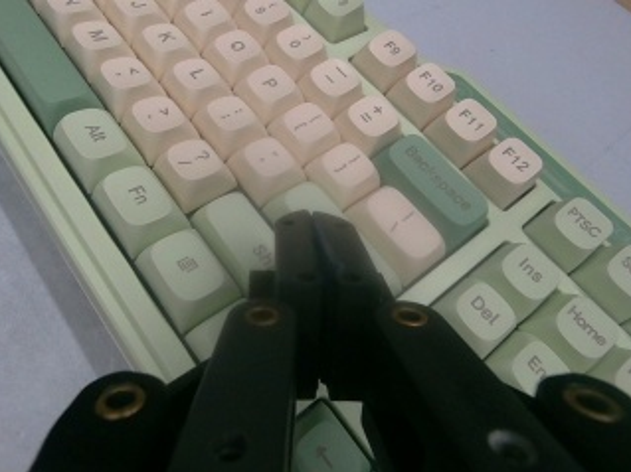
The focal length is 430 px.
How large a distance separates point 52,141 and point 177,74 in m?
0.042

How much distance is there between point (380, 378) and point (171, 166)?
0.077 metres

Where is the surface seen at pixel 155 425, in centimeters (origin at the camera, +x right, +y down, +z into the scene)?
(-2.1, 2.5, 5.4)

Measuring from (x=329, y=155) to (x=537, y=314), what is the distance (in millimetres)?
73

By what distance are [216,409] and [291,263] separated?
35mm

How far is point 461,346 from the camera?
0.218 feet

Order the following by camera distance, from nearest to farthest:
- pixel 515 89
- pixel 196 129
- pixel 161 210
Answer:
pixel 161 210, pixel 196 129, pixel 515 89

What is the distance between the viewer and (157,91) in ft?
0.411

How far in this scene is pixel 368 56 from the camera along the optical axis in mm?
152

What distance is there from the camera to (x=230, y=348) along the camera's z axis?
63mm

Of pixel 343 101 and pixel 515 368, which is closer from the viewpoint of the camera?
pixel 515 368

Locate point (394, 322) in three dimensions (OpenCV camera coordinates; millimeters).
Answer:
(13, 14, 71)

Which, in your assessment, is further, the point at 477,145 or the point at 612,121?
the point at 612,121

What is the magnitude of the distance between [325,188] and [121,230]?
0.057 metres

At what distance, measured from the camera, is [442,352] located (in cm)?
6.5

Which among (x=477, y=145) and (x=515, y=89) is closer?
(x=477, y=145)

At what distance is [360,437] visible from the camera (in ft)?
0.292

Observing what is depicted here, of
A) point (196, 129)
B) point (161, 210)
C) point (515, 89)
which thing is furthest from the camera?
point (515, 89)

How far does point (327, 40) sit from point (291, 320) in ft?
0.415

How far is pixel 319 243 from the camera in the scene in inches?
3.49

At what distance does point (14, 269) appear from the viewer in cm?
11.5

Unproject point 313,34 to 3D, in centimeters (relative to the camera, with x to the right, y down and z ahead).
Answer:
(-0.1, -7.0, 14.9)

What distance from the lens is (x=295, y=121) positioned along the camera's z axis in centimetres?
13.3
